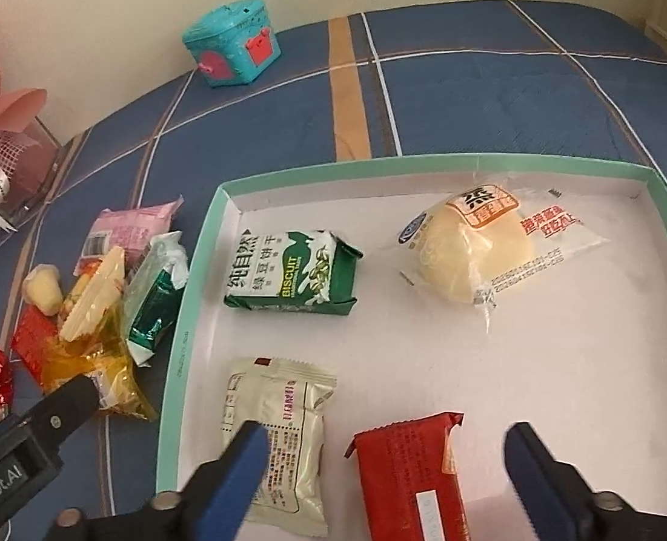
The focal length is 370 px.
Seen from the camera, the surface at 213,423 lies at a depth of 19.2 centimeters.
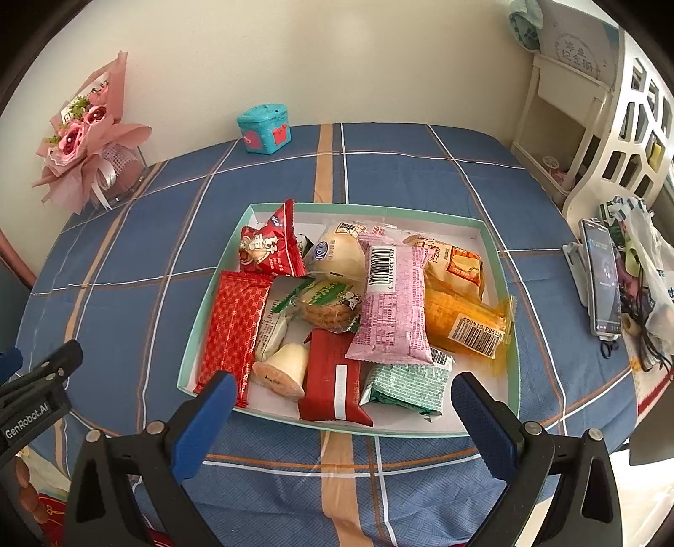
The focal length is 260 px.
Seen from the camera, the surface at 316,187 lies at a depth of 35.1 centimeters.
